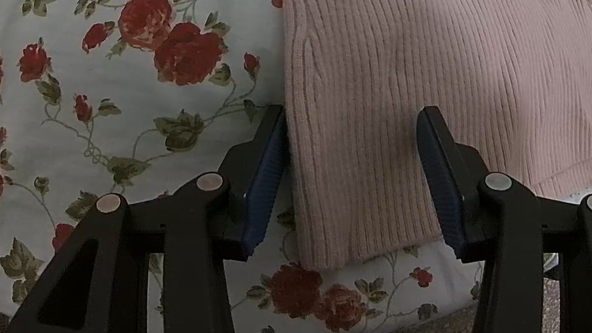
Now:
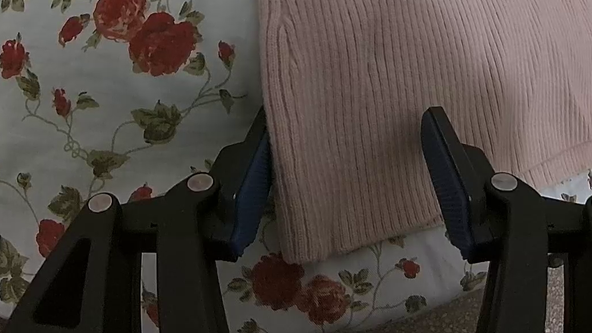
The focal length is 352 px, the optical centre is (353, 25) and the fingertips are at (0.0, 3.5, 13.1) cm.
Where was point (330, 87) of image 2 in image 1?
[352, 100]
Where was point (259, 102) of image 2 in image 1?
[280, 111]
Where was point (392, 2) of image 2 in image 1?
[413, 18]
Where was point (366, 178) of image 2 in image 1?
[384, 189]
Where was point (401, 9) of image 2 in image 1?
[422, 25]
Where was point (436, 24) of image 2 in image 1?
[455, 41]
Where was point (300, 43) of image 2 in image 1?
[325, 57]
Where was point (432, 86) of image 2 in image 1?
[450, 101]
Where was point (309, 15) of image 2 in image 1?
[334, 29]
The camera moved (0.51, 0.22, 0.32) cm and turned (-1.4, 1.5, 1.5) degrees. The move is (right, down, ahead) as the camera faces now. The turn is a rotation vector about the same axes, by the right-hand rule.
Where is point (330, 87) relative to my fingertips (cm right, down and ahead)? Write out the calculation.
Same point in image 1: (352, 100)
Lens distortion: small
With the camera's turn undone = (352, 100) rotated by (1.4, -1.5, -1.5) degrees = (345, 91)
Parallax in x = 345 - 330 = 15 px
Pixels from centre = 345 - 353 = -8 px
Depth = (focal length * move right - pixels from centre * move ahead) / parallax = (352 * 0.51 - (-8) * 0.32) / 15 = (179.52 - (-2.56)) / 15 = 182.08 / 15 = 12.1 cm
Right of the camera = (x - centre x) * depth / focal length = (330 - 353) * 12.1 / 352 = -0.8 cm
Down from the camera = (y - centre y) * depth / focal length = (87 - 25) * 12.1 / 352 = 2.1 cm
From the fingertips = (right, down, depth) - fingertips = (-0.8, 2.1, 12.1) - (0.0, 3.5, 13.1) = (-0.8, -1.4, -1.0) cm
Is that point where the fingertips would close? maybe
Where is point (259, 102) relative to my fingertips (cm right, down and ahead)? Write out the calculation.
Same point in image 1: (280, 111)
Lens distortion: too large to triangulate
Depth by eye: about 11.2 cm
Right of the camera = (x - centre x) * depth / focal length = (259 - 353) * 11.2 / 352 = -3.0 cm
Down from the camera = (y - centre y) * depth / focal length = (102 - 25) * 11.2 / 352 = 2.4 cm
From the fingertips = (right, down, depth) - fingertips = (-3.0, 2.4, 11.2) - (0.0, 3.5, 13.1) = (-3.0, -1.1, -1.9) cm
Is that point where the fingertips would close? maybe
